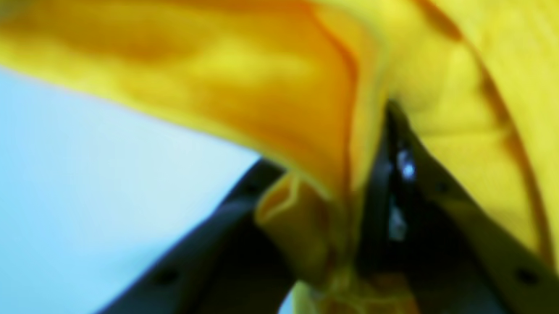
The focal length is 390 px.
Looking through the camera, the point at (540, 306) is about 5.1 centimetres away.
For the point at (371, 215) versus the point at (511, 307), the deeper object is the point at (371, 215).
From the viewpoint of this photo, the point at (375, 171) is 9.2 centimetres away.
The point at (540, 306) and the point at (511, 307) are 0.4 centimetres apart.
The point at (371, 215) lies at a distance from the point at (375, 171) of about 1.1 centimetres.
